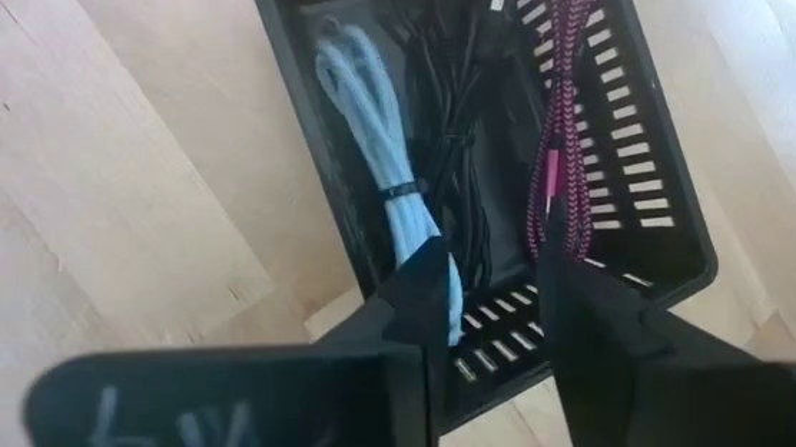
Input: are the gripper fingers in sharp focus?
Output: No, they look blurry.
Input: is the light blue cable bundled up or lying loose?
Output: It's folded into a bundle and held with a dark tie.
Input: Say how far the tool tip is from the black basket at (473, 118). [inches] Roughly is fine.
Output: around 3 in
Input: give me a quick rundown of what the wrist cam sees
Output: A black plastic basket with slotted sides sits on a light wood surface. Inside are bundled cords in light blue, black and a pink-and-dark pattern. The dark gripper fingers reach in from the bottom of the view, partly covering the basket.
